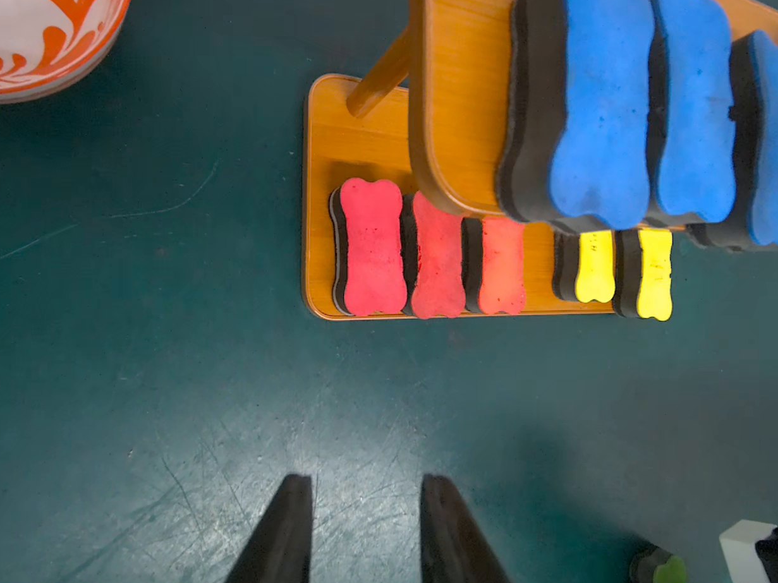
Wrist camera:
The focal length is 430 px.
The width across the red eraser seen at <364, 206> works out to 0.036 metres.
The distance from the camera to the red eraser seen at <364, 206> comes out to 0.233 metres.
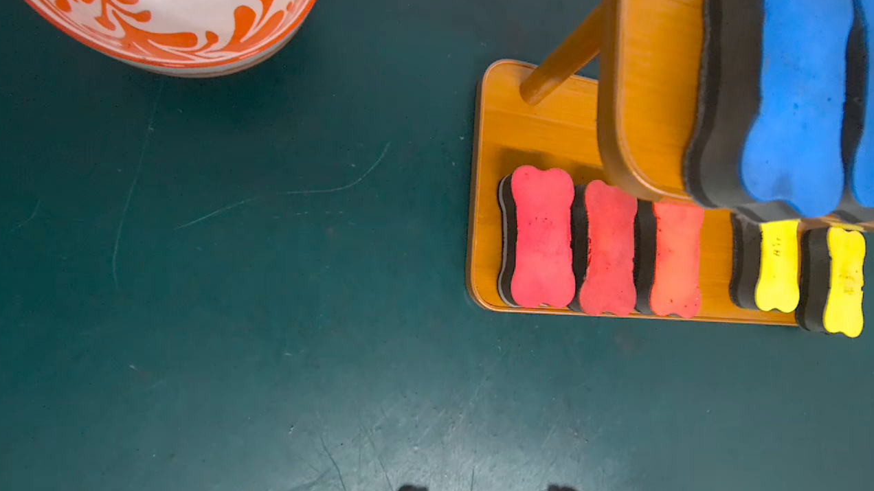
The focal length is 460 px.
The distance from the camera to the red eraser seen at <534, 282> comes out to 0.241 metres.
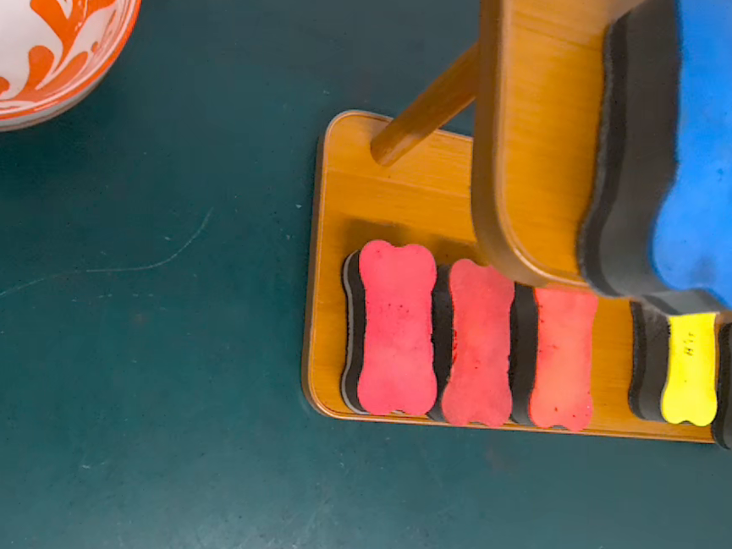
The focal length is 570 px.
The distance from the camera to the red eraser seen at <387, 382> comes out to 0.242 metres.
